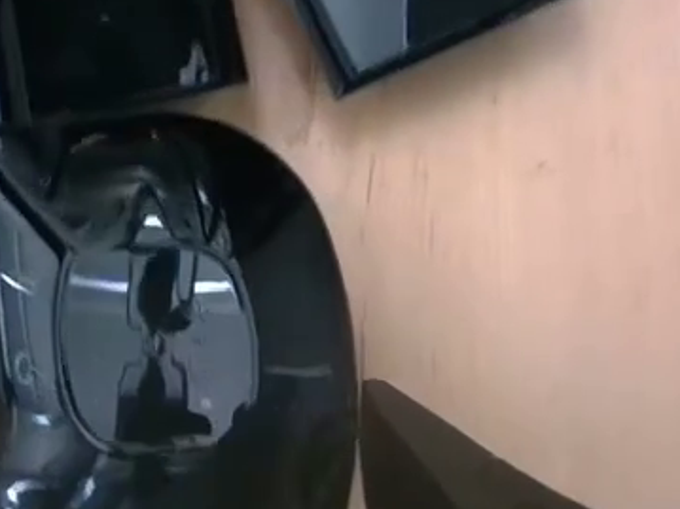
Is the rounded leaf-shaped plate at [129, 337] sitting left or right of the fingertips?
Going by the photo, left.
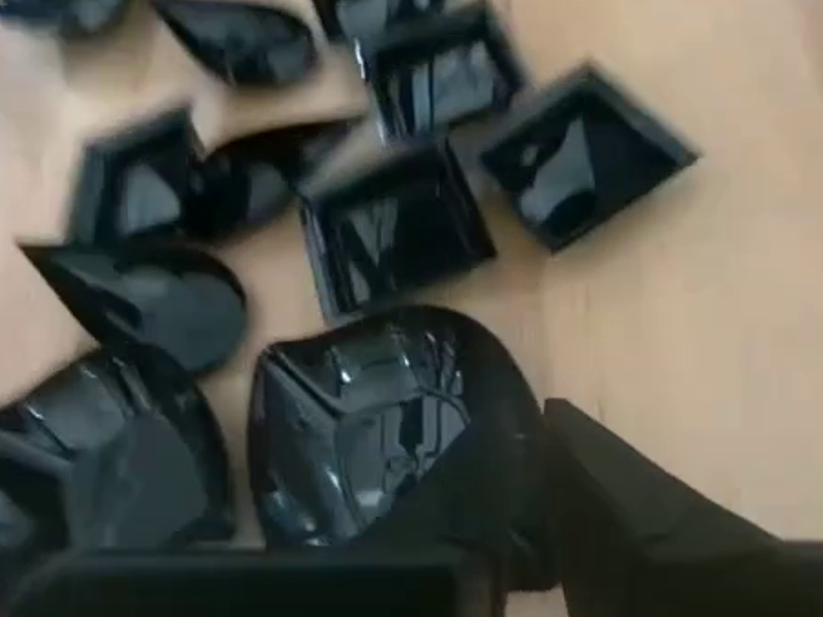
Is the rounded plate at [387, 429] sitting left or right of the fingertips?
Going by the photo, left.
